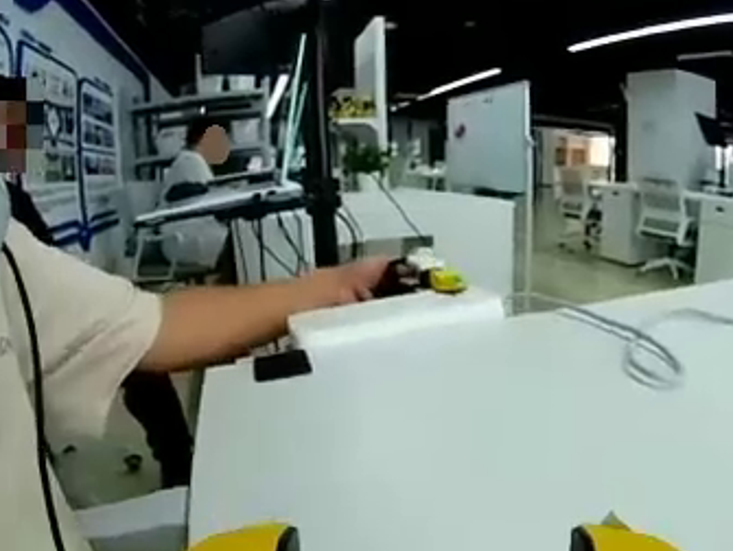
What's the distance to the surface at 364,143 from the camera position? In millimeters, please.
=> 3318 millimeters, roughly.
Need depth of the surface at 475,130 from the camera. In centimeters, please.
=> Roughly 264.3 centimeters from the viewpoint.
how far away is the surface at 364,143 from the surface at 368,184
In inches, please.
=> They're about 14.3 inches apart.
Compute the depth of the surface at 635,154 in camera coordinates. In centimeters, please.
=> 559.4 centimeters or so.
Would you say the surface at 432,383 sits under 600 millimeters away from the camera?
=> yes
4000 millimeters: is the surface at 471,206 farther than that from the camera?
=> no
